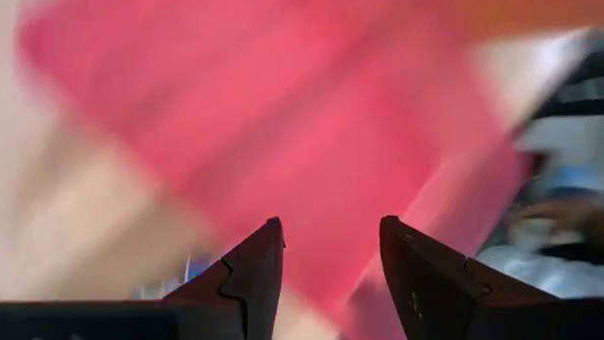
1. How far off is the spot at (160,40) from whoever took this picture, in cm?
19 centimeters
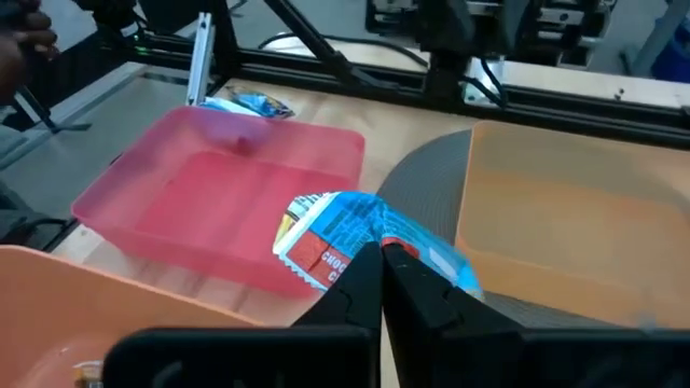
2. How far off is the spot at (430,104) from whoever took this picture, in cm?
51 centimeters
